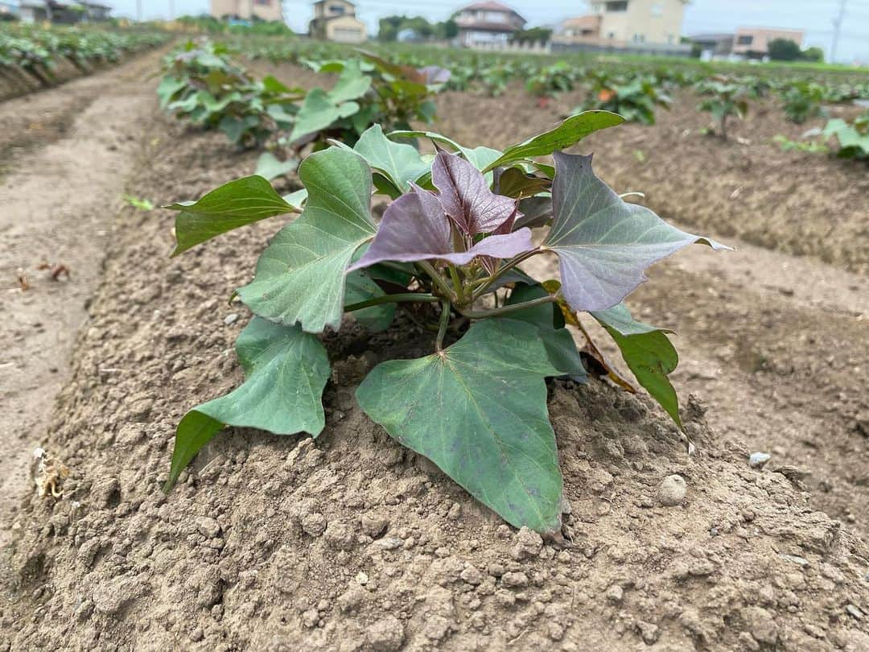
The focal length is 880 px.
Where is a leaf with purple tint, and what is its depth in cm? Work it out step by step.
Position in the image: (432, 235)
Endpoints: (378, 231), (533, 243)
Size in pixels = √((533 - 378)² + (243 - 231)²) = 155 px
True size ≈ 9.1 cm
Distance = focal length · true size / size in pixels = 880 · 9.1 / 155 = 51.7 cm
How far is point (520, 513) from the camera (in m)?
0.532
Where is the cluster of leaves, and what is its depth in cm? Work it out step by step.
Position in the image: (445, 294)
Endpoints: (175, 250), (718, 246)
Size in pixels = √((718 - 175)² + (250 - 246)²) = 543 px
True size ≈ 37.0 cm
Distance = focal length · true size / size in pixels = 880 · 37.0 / 543 = 60.0 cm
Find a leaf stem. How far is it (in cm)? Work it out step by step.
Position in the image: (507, 307)
Endpoints: (459, 313), (557, 299)
Size in pixels = √((557 - 459)² + (313 - 299)²) = 99 px
True size ≈ 7.1 cm
Distance = focal length · true size / size in pixels = 880 · 7.1 / 99 = 63.1 cm
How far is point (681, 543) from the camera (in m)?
0.530
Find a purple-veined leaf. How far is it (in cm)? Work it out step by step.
Position in the image: (604, 237)
Endpoints: (555, 152), (640, 282)
Size in pixels = √((640 - 555)² + (282 - 152)²) = 155 px
True size ≈ 10.0 cm
Distance = focal length · true size / size in pixels = 880 · 10.0 / 155 = 56.8 cm
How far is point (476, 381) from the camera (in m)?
0.579
